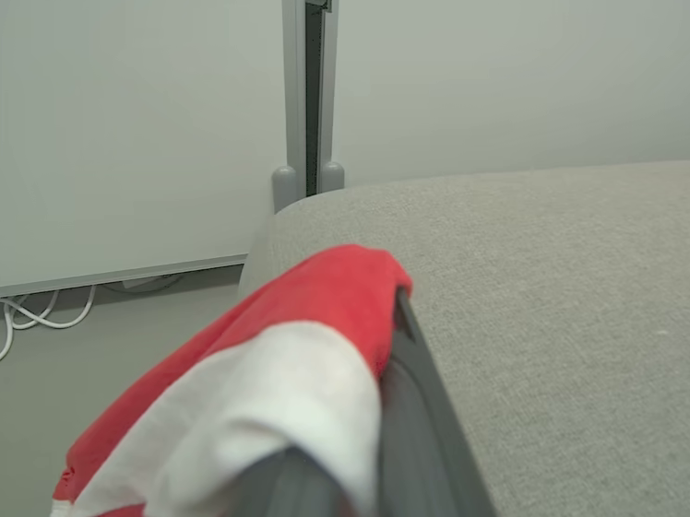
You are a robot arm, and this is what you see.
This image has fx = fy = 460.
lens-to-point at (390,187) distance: 45cm.
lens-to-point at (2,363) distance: 69cm.
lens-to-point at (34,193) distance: 64cm.
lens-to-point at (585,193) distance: 42cm.
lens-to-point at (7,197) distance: 64cm.
